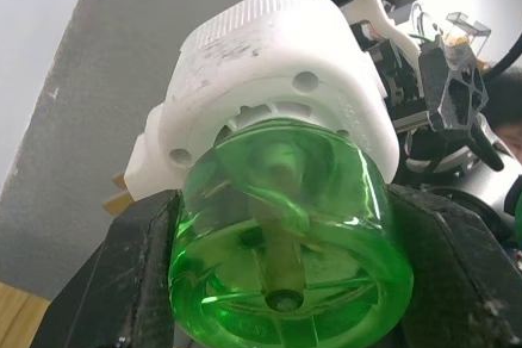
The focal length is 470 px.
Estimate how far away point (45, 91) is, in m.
0.61
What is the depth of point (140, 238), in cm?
7.5
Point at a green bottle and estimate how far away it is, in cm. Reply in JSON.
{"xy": [292, 273], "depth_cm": 7.9}
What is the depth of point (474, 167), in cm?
29.8
